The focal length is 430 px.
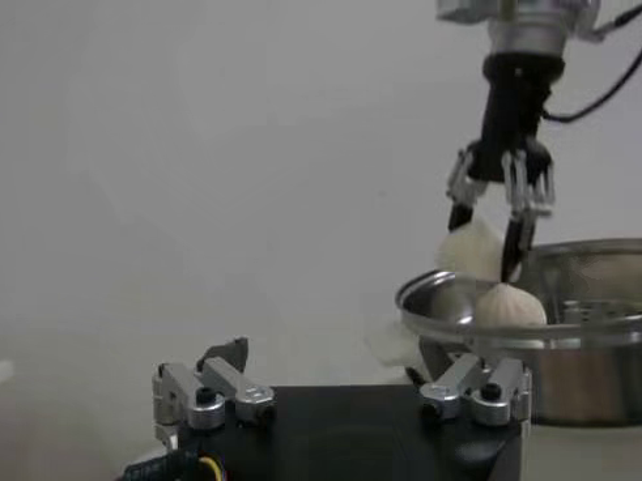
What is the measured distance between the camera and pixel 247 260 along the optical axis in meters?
0.685

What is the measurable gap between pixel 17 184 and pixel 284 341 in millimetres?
478

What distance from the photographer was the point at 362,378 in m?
0.725

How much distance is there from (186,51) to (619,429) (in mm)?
682

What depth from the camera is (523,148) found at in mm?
374

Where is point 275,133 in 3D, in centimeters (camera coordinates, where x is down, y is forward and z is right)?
(-16.6, 67.3, -7.2)

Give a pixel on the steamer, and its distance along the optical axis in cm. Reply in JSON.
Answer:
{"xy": [623, 327], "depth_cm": 28.0}

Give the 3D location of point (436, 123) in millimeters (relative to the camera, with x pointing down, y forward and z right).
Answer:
(-188, 698, 185)

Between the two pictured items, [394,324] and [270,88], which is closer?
[394,324]

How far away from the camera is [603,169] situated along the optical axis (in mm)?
736

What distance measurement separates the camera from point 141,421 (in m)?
0.690

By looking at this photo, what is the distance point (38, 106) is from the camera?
2.078ft

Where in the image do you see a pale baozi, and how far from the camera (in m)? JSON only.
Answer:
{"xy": [468, 250], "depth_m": 0.405}

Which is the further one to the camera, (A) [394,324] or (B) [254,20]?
(B) [254,20]

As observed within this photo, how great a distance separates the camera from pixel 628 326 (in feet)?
0.917

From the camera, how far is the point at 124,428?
2.259 feet

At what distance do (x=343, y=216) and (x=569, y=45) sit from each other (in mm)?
469

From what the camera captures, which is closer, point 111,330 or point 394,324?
point 394,324

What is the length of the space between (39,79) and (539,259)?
2.453ft
